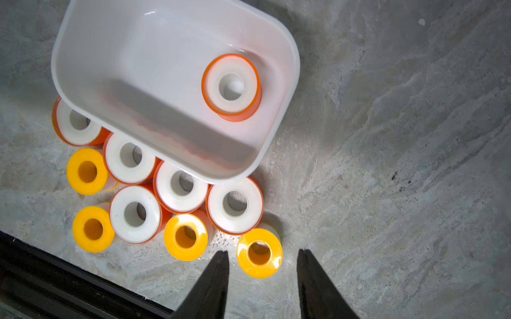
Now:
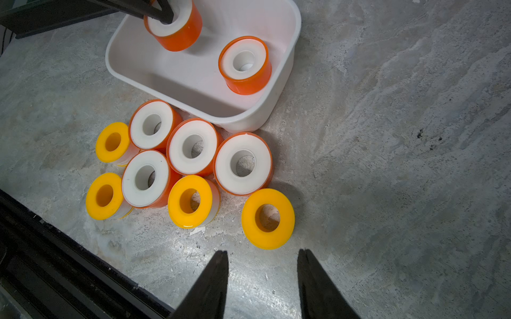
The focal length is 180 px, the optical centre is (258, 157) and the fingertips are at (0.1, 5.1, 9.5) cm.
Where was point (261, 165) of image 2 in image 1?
[253, 207]
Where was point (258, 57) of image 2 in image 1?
[248, 85]
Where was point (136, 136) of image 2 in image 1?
[115, 167]
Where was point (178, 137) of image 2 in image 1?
[164, 173]
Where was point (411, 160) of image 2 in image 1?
[382, 199]
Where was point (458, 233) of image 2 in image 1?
[405, 257]
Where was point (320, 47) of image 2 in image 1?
[315, 69]
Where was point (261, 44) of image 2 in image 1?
[251, 69]
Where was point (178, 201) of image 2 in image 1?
[174, 238]
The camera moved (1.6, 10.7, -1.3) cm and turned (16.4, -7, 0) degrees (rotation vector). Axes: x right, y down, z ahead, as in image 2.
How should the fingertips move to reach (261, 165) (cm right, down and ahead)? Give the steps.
Match in image 1: (253, 207)
Lens distortion: small
Corrected for the turn = (253, 207) rotated by (-16.4, 7, 0) degrees = (276, 270)
Parallax in y = 270 - 165 = 105 px
Pixels from centre = 270 - 157 = 113 px
Depth = (focal length * move down - pixels from centre * move ahead) / parallax = (180 * 10.7 - 113 * (-1.3)) / 105 = (1926 - (-146.9)) / 105 = 2072.9 / 105 = 19.7 cm
Right of the camera = (x - centre x) * depth / focal length = (261 - 258) * 19.7 / 180 = 0.3 cm
Down from the camera = (y - centre y) * depth / focal length = (165 - 157) * 19.7 / 180 = 0.9 cm
Offset = (right, down, depth) - fingertips = (0.3, 0.9, 19.7) - (0.1, 5.1, 9.5) = (0.2, -4.2, 10.2) cm
Is that point where the fingertips would close? no
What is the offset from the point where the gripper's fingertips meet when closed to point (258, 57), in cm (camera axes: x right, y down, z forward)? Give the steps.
Match in image 1: (248, 85)
Lens distortion: small
Corrected for the turn = (248, 85) rotated by (-16.4, 7, 0) degrees = (270, 140)
Parallax in y = 140 - 57 = 83 px
Pixels from centre = 140 - 157 = -17 px
Depth = (focal length * move down - pixels from centre * move ahead) / parallax = (180 * 10.7 - (-17) * (-1.3)) / 83 = (1926 - 22.1) / 83 = 1903.9 / 83 = 22.9 cm
Right of the camera ≈ 0.0 cm
Down from the camera ≈ -11.8 cm
Offset = (right, down, depth) - fingertips = (0.0, -11.8, 22.9) - (0.1, 5.1, 9.5) = (-0.1, -16.9, 13.4) cm
Is that point where the fingertips would close? no
